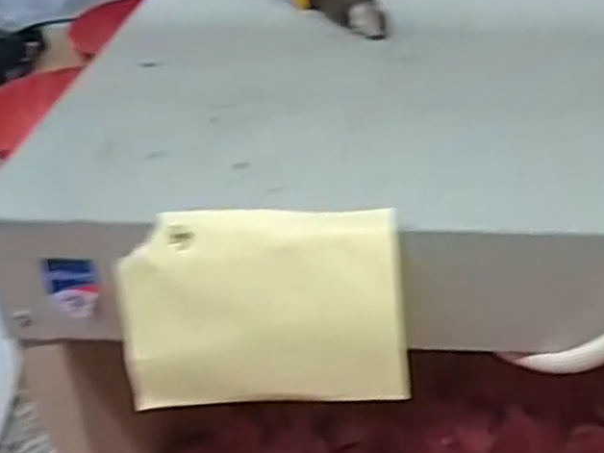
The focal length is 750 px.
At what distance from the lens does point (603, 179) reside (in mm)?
274

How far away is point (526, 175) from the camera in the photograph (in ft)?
0.927

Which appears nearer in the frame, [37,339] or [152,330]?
[152,330]

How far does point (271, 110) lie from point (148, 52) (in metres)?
0.097

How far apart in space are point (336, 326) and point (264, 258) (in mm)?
35

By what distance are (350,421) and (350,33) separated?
24.0 cm

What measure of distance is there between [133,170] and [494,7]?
10.09 inches

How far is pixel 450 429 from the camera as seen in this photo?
480mm

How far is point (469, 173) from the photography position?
11.27 inches

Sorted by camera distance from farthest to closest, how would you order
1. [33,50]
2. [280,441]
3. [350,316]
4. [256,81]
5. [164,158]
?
[33,50], [280,441], [256,81], [164,158], [350,316]

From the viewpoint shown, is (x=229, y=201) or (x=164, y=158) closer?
(x=229, y=201)

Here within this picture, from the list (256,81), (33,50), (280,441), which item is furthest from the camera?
(33,50)

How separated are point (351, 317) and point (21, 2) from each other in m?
1.878

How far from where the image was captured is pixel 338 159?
296 millimetres

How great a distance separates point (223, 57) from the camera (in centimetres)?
38.3

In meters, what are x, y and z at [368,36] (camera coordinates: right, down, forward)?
(0.037, -0.103, 0.394)

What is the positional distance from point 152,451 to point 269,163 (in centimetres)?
20.8

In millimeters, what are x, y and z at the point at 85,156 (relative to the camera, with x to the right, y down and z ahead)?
(-85, -29, 306)

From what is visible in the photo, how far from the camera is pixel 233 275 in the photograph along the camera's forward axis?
0.270 m

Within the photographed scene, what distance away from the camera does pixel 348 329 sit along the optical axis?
0.881 ft

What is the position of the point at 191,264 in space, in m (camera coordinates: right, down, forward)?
(-0.038, 0.013, 0.272)

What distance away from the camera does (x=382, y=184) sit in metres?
0.283
